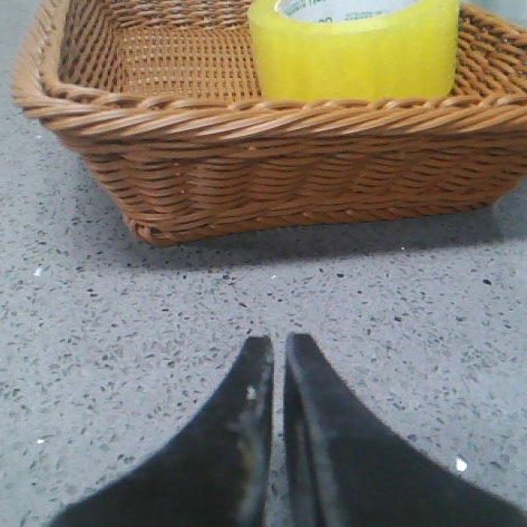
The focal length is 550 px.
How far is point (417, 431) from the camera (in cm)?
15.8
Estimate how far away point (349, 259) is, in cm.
22.2
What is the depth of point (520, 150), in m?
0.211
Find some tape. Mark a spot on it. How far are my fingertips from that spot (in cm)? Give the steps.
Where the fingertips would meet: at (276, 401), depth ≈ 11.6 cm
Tape: at (318, 49), depth ≈ 25.6 cm
Ahead = object depth − fingertip depth = 25.6 − 11.6 = 14.0 cm
Right of the fingertips ≈ 1.9 cm
Down from the fingertips ≈ -12.4 cm
Total distance = √(ahead² + right² + down²) = √(14.0² + 1.9² + (-12.4)²) = 18.8 cm
